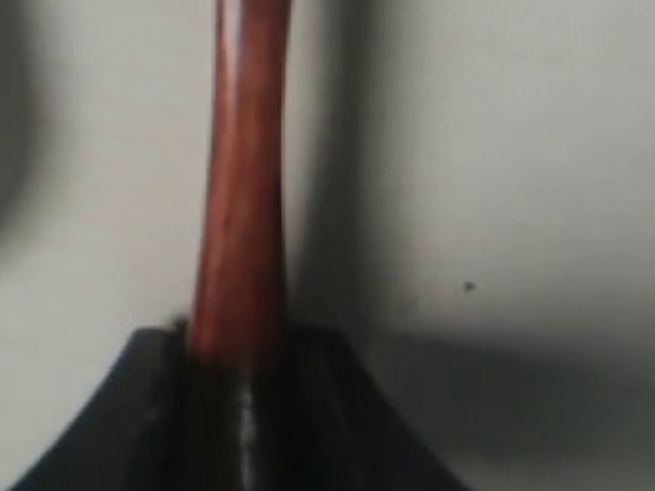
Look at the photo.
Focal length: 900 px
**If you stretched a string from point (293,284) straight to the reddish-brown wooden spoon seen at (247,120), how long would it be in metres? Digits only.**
0.026

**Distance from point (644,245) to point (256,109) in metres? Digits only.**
0.046

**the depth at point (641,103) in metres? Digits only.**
0.096

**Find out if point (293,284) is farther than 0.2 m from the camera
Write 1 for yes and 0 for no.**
0

